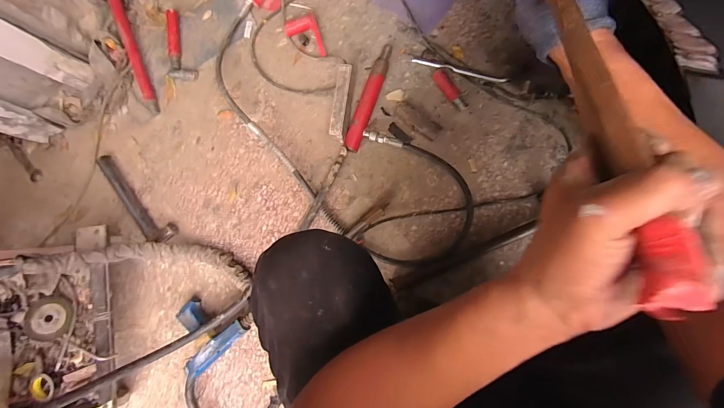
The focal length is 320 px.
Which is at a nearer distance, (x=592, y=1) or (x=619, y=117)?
(x=619, y=117)

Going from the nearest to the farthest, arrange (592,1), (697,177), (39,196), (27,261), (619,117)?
(697,177), (619,117), (592,1), (27,261), (39,196)

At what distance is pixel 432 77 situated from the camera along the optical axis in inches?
30.05

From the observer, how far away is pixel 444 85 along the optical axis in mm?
748

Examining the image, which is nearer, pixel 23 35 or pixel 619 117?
pixel 619 117

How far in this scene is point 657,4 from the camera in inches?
10.78

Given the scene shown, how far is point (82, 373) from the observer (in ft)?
2.40

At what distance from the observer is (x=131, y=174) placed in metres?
0.88

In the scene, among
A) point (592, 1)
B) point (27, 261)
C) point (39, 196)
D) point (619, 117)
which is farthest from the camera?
point (39, 196)

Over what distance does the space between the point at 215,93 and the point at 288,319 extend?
721mm

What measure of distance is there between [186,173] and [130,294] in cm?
35.7

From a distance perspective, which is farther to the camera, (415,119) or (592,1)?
(415,119)

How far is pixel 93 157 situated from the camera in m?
0.91

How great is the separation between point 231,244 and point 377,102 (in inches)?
20.14

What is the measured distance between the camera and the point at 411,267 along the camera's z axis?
749 millimetres

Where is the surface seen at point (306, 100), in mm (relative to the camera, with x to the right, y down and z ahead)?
(-141, -265, 827)

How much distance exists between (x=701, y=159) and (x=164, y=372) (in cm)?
107.5

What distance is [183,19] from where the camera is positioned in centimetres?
88.4

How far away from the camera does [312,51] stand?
83.0cm

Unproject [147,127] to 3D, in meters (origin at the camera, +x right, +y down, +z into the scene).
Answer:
(-0.588, -0.208, 0.887)

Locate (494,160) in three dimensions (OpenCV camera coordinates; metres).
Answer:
(0.306, -0.099, 0.748)

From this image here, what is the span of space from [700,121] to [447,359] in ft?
1.12

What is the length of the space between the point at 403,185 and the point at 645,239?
23.51 inches
